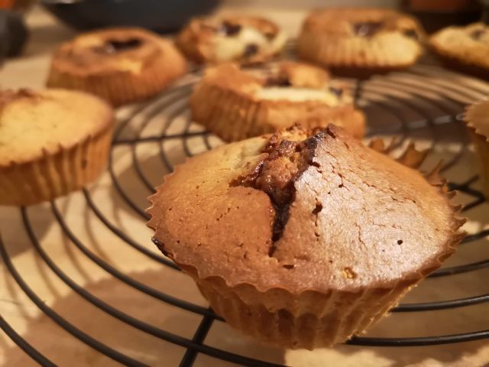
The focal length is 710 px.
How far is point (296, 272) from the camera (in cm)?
16.3
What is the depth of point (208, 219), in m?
0.174
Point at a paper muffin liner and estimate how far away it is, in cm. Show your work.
Location: (315, 304)
Edge pixels: (228, 323), (464, 235)
Apparent size = sqrt((464 - 228)**2 + (323 - 235)**2) = 252 px
True size ~ 6.0 cm
Distance from the camera = focal length * true size / apparent size = 710 * 6.0 / 252 = 16.9 cm
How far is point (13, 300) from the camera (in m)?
0.204
